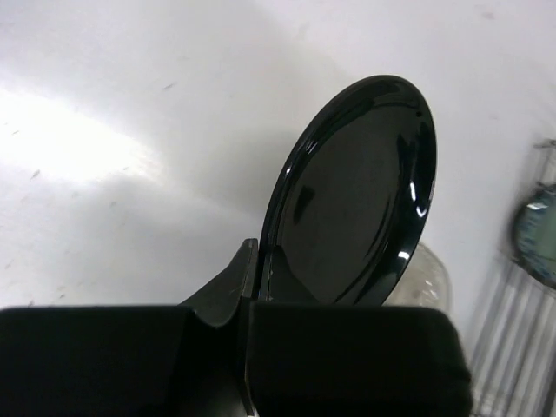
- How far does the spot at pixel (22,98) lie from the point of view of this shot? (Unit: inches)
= 8.8
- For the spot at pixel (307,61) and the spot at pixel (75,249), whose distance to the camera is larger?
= spot at pixel (307,61)
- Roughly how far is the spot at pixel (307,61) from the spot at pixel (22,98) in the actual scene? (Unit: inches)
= 8.8
